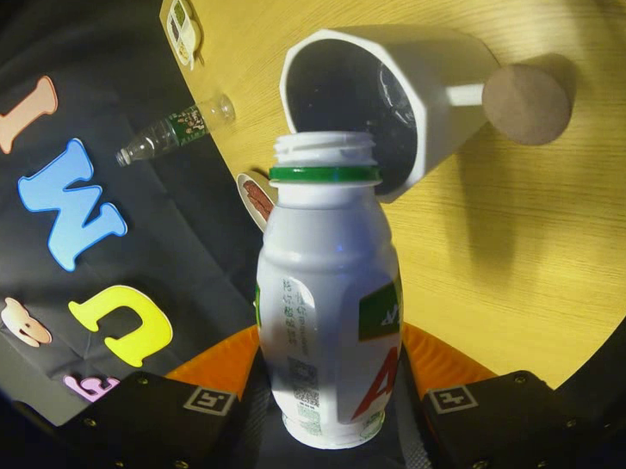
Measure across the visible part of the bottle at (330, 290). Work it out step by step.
True size: about 4.9 cm
Edges: (258, 290), (400, 290)
Size in pixels = 400 - 258 = 142 px
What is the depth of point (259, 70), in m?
0.342
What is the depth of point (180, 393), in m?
0.061
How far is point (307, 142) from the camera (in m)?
0.084
